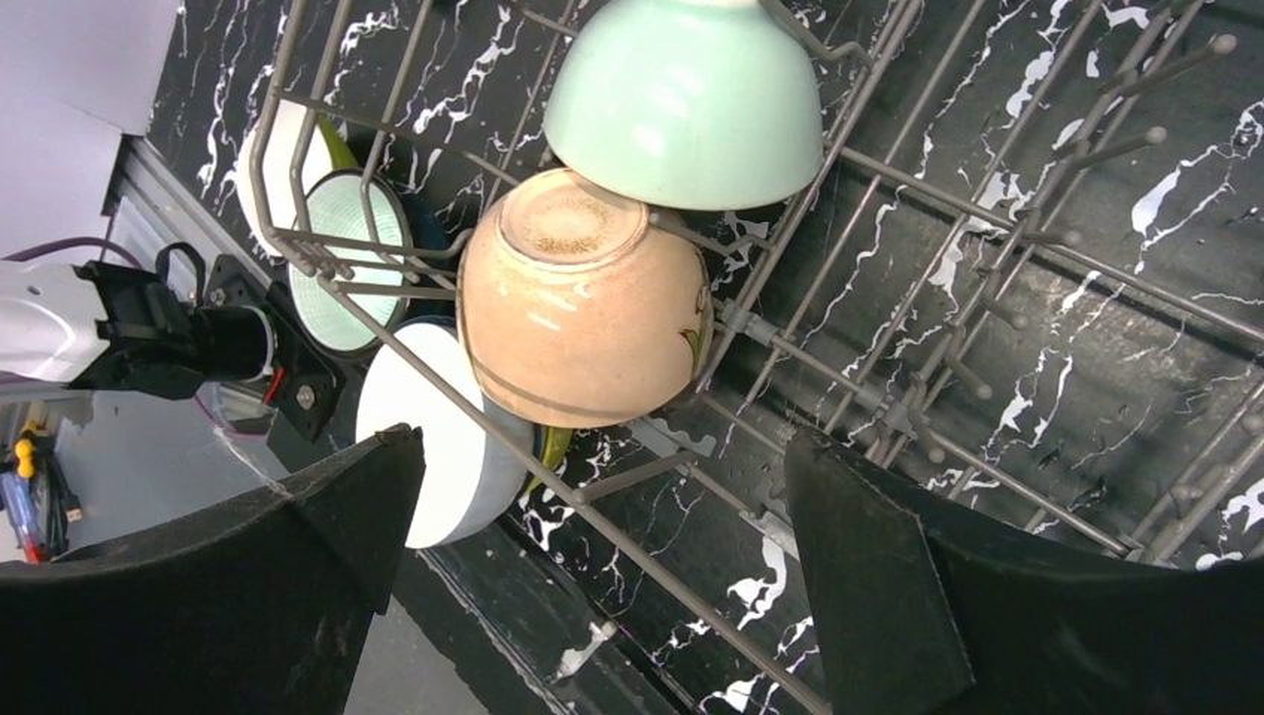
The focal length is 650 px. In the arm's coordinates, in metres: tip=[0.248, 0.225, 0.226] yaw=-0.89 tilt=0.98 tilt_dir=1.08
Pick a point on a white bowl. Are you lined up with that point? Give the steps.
White bowl: pixel (476, 475)
Where the gripper would land if it went straight down: (821, 395)
Offset right in the image ≈ -0.133 m
Offset up in the image ≈ -0.035 m
Image right, in the arm's axes = (cos(yaw), sin(yaw)) = (cos(-0.89), sin(-0.89)) = (0.629, -0.777)
Image up, in the arm's axes = (-sin(yaw), cos(yaw)) = (0.777, 0.629)
Move = offset right · image right + offset up · image up = -0.133 · (0.629, -0.777) + (-0.035) · (0.777, 0.629) = (-0.111, 0.081) m
New position = tip + move = (0.248, 0.225) + (-0.111, 0.081) = (0.137, 0.306) m
Distance to move = √((-0.111)² + 0.081²) = 0.137 m
Lined up (within 0.02 m)? 0.137 ≥ 0.02, so no
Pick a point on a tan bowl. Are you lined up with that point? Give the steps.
Tan bowl: pixel (582, 283)
Where the gripper would land if it went straight down: (821, 395)
Offset right in the image ≈ -0.051 m
Offset up in the image ≈ 0.047 m
Image right, in the arm's axes = (cos(yaw), sin(yaw)) = (cos(-0.89), sin(-0.89)) = (0.629, -0.777)
Image up, in the arm's axes = (-sin(yaw), cos(yaw)) = (0.777, 0.629)
Move = offset right · image right + offset up · image up = -0.051 · (0.629, -0.777) + 0.047 · (0.777, 0.629) = (0.004, 0.069) m
New position = tip + move = (0.248, 0.225) + (0.004, 0.069) = (0.252, 0.294) m
Distance to move = √(0.004² + 0.069²) = 0.069 m
Lined up (within 0.02 m)? 0.069 ≥ 0.02, so no
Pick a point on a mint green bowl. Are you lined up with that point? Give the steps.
Mint green bowl: pixel (681, 112)
Where the gripper would land if it went straight down: (821, 395)
Offset right in the image ≈ -0.017 m
Offset up in the image ≈ 0.106 m
Image right, in the arm's axes = (cos(yaw), sin(yaw)) = (cos(-0.89), sin(-0.89)) = (0.629, -0.777)
Image up, in the arm's axes = (-sin(yaw), cos(yaw)) = (0.777, 0.629)
Move = offset right · image right + offset up · image up = -0.017 · (0.629, -0.777) + 0.106 · (0.777, 0.629) = (0.072, 0.080) m
New position = tip + move = (0.248, 0.225) + (0.072, 0.080) = (0.320, 0.305) m
Distance to move = √(0.072² + 0.080²) = 0.108 m
Lined up (within 0.02 m)? 0.108 ≥ 0.02, so no
